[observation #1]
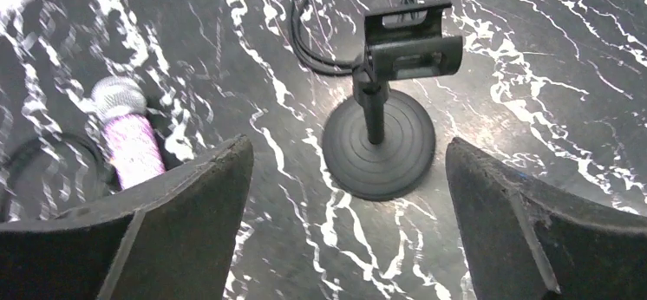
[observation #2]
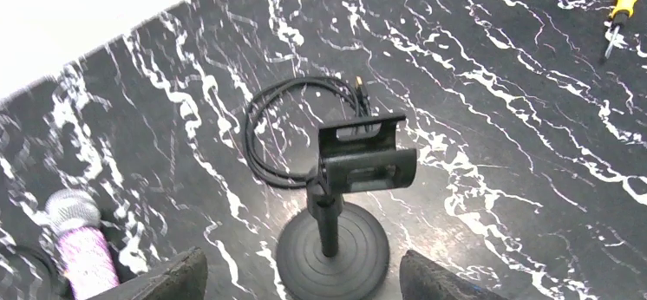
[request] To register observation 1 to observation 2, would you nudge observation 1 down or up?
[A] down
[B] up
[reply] A
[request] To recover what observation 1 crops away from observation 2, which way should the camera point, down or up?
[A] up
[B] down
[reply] A
